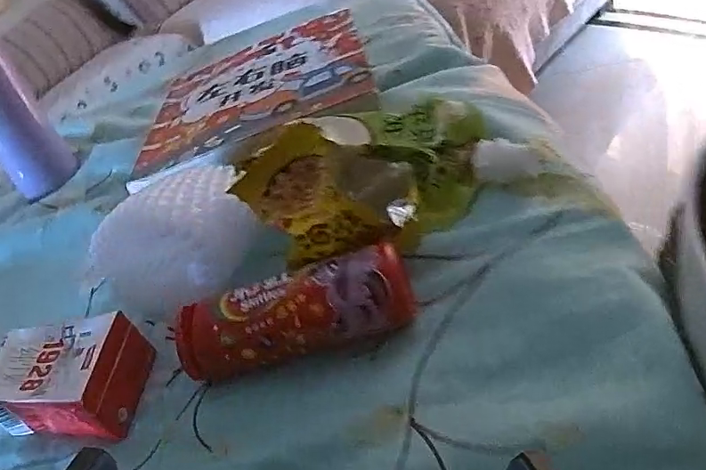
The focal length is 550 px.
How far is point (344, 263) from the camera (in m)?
0.199
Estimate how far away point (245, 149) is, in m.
0.284
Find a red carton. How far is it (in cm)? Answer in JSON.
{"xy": [75, 378], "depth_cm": 21.4}
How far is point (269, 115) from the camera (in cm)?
30.7
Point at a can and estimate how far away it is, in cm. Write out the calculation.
Location: (352, 298)
Edge pixels: (177, 353), (408, 280)
Size in pixels = √((408 − 177)² + (353 − 280)²) = 242 px
Physical size ≈ 9.2 cm
Distance from the camera = focal length × physical size ÷ size in pixels = 550 × 9.2 ÷ 242 = 20.9 cm
